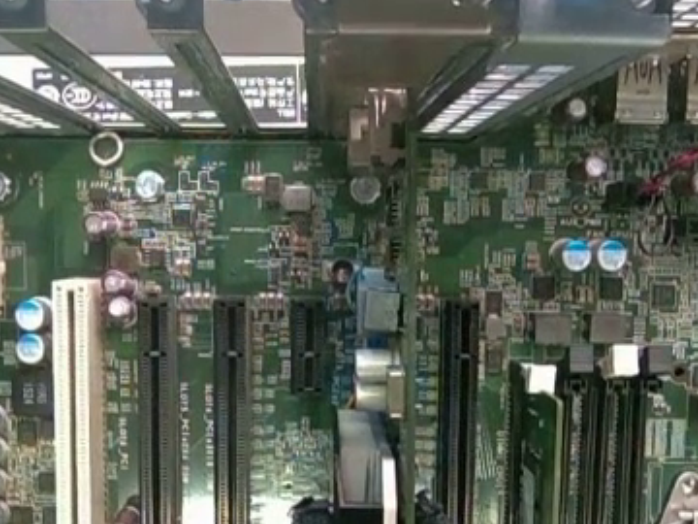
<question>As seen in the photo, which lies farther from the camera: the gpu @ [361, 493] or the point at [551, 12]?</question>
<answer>The gpu @ [361, 493]</answer>
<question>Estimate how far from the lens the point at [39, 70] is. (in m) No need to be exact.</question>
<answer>Approximately 0.13 m</answer>
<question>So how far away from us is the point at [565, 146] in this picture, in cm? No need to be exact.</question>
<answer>Approximately 21 cm</answer>
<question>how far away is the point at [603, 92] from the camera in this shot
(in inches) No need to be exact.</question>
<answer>Approximately 8 in</answer>
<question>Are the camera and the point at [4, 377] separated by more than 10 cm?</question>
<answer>Yes</answer>
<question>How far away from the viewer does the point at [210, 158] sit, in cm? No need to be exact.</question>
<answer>Approximately 21 cm</answer>
